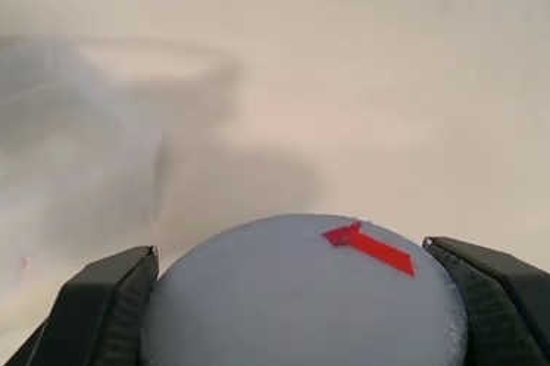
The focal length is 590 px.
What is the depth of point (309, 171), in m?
0.303
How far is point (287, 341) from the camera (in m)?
0.078
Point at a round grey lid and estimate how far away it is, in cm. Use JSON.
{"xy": [302, 341], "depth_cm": 7.8}
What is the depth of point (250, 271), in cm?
9.2
